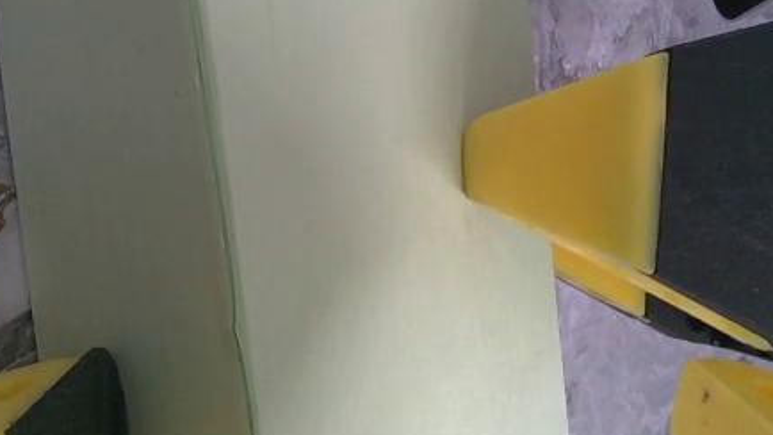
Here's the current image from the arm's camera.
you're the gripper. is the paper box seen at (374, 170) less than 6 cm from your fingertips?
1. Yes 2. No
1
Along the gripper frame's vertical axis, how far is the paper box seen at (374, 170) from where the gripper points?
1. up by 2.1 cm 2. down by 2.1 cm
1
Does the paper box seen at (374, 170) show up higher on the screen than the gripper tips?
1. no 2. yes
2
